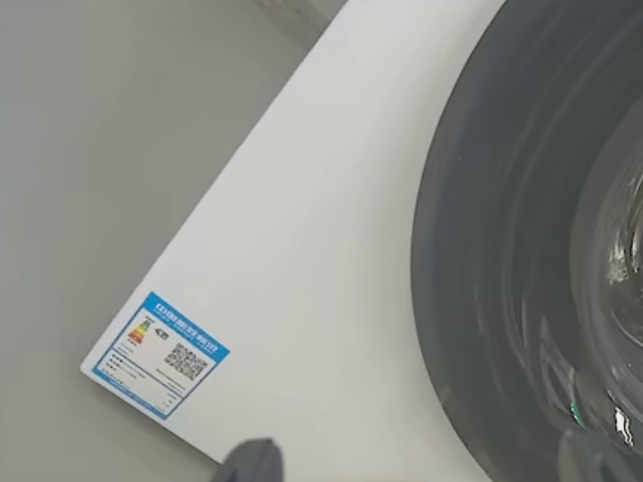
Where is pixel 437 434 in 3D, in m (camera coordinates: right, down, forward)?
(0.080, 0.137, 0.495)

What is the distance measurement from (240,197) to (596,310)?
0.740 feet

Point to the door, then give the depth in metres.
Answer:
[501, 254], 0.384 metres

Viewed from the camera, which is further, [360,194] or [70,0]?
[70,0]

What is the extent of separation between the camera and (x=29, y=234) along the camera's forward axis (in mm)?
647

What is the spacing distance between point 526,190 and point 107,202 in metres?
0.47

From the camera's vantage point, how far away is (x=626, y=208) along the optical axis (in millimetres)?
393

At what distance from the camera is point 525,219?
374 mm

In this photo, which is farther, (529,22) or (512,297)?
(512,297)

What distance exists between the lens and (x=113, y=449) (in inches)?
22.09

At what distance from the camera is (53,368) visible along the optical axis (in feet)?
1.89

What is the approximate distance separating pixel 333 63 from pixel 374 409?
0.781ft

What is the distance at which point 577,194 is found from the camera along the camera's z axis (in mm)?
373

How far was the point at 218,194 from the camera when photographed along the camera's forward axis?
1.472ft

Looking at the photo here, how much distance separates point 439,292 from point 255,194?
0.12 meters

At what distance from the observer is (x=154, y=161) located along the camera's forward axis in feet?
2.61

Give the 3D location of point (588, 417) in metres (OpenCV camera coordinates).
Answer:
(0.165, 0.110, 0.426)

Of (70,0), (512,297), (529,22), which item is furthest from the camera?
(70,0)
